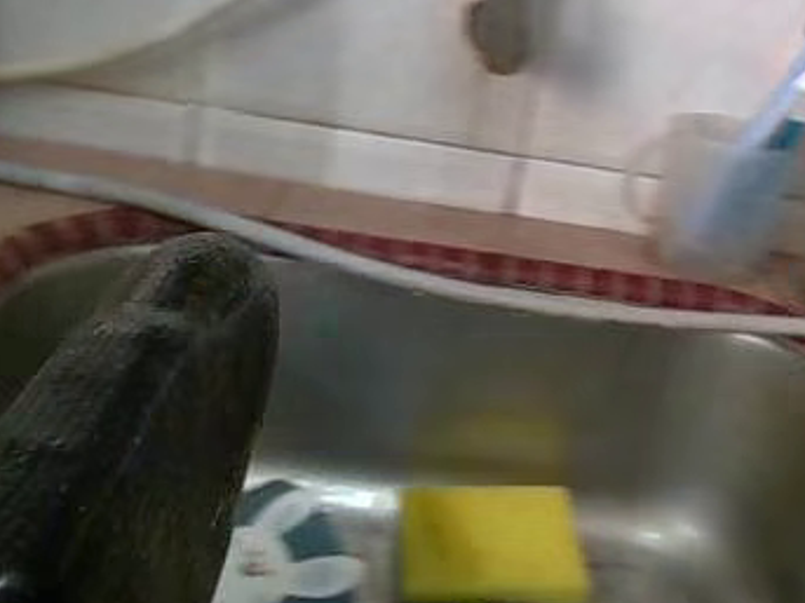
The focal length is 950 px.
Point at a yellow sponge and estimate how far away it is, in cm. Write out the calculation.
Location: (491, 547)
Edge pixels: (402, 547), (578, 547)
Apparent size = 578 − 402 = 176 px
Real size ≈ 9.0 cm
Depth = focal length × real size ÷ apparent size = 950 × 9.0 ÷ 176 = 48.6 cm
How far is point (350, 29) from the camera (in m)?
0.521
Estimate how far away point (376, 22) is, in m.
0.519
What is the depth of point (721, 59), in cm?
53.1
